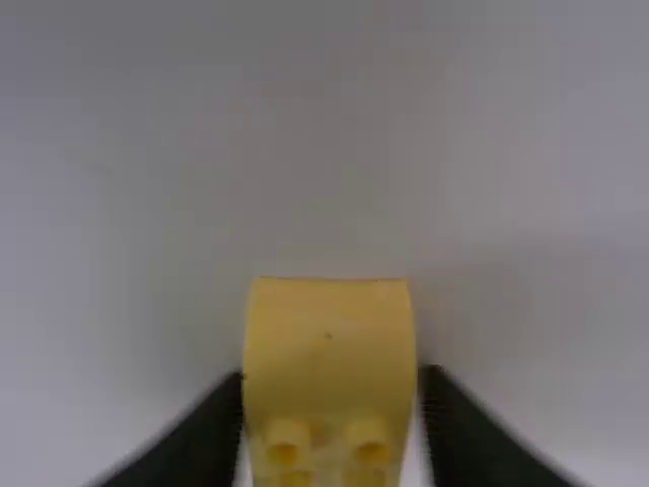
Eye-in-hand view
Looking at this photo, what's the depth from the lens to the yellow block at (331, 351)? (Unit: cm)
7.2 cm
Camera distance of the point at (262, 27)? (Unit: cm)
6.2 cm
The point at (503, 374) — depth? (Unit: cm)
9.9 cm
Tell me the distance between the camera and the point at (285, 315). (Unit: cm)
7.5 cm
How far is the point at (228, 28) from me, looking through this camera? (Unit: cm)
6.2 cm
